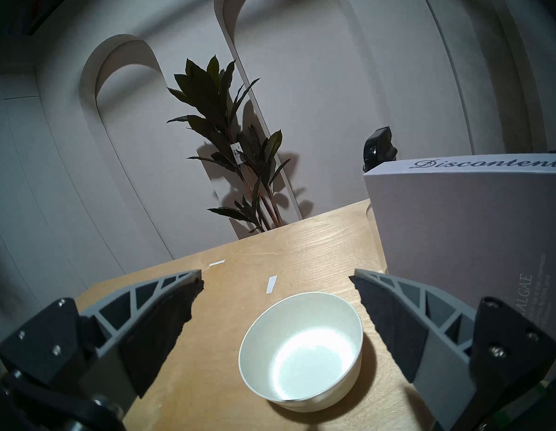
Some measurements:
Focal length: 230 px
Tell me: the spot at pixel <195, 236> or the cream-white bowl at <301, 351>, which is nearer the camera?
the cream-white bowl at <301, 351>

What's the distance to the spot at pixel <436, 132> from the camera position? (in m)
1.3 m

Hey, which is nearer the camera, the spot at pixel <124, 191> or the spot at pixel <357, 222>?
the spot at pixel <357, 222>

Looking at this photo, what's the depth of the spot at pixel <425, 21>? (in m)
1.1 m

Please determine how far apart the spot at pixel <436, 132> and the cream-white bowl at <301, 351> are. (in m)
1.6 m

